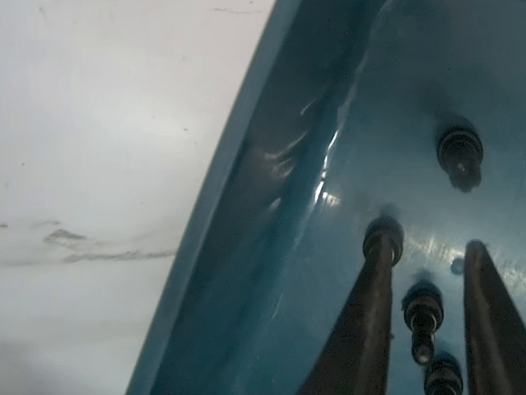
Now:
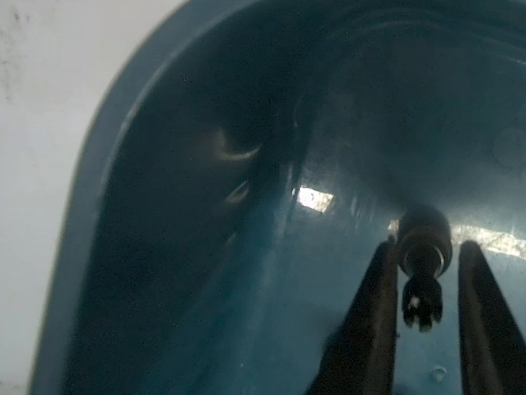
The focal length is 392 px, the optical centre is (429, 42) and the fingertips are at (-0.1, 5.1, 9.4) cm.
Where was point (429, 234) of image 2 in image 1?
[464, 135]
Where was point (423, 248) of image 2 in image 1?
[460, 143]
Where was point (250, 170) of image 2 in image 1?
[323, 91]
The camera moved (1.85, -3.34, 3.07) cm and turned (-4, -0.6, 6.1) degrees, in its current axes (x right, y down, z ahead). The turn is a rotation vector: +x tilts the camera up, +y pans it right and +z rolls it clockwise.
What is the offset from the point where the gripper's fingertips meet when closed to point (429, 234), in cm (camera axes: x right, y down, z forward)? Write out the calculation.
Same point in image 1: (464, 135)
Lens distortion: small
With the camera's turn undone = (464, 135) rotated by (4, 0.6, -6.1) degrees = (476, 102)
Disparity in y = 102 - 234 = -132 px
Pixels from centre = 102 - 42 = 60 px
Depth = (focal length * move down - pixels from centre * move ahead) / disparity = (392 * (-3.34) - 60 * 3.07) / (-132) = (-1309.28 - 184.2) / (-132) = -1493.48 / (-132) = 11.3 cm
Right of the camera ~ 0.0 cm
Down from the camera ~ 5.2 cm
From the fingertips = (right, down, depth) - fingertips = (0.0, 5.2, 11.3) - (-0.1, 5.1, 9.4) = (0.1, 0.1, 1.9) cm
Between the fingers? no
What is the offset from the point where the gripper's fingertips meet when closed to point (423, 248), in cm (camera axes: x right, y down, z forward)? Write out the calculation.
Same point in image 1: (460, 143)
Lens distortion: small
With the camera's turn undone = (460, 143) rotated by (4, 0.6, -6.1) degrees = (473, 110)
Disparity in y = 110 - 248 = -138 px
Pixels from centre = 110 - 42 = 68 px
Depth = (focal length * move down - pixels from centre * move ahead) / disparity = (392 * (-3.34) - 68 * 3.07) / (-138) = (-1309.28 - 208.76) / (-138) = -1518.04 / (-138) = 11.0 cm
Right of the camera ~ -0.2 cm
Down from the camera ~ 5.4 cm
From the fingertips = (right, down, depth) - fingertips = (-0.2, 5.4, 11.0) - (-0.1, 5.1, 9.4) = (-0.1, 0.3, 1.6) cm
Between the fingers? maybe
